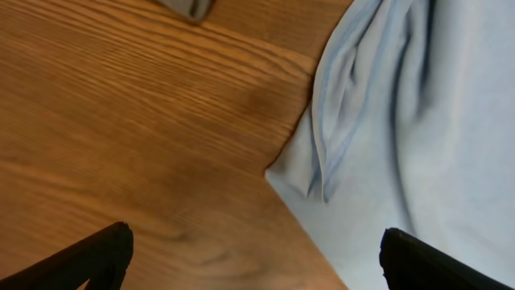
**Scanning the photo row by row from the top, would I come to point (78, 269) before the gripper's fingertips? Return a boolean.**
False.

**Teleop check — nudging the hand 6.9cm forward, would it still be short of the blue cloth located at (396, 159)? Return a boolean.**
True

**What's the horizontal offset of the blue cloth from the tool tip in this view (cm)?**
Right: 10.0cm.

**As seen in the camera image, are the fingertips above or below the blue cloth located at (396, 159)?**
Below.

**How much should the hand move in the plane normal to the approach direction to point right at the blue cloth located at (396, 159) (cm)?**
Right: 10.0cm and down: 2.0cm.

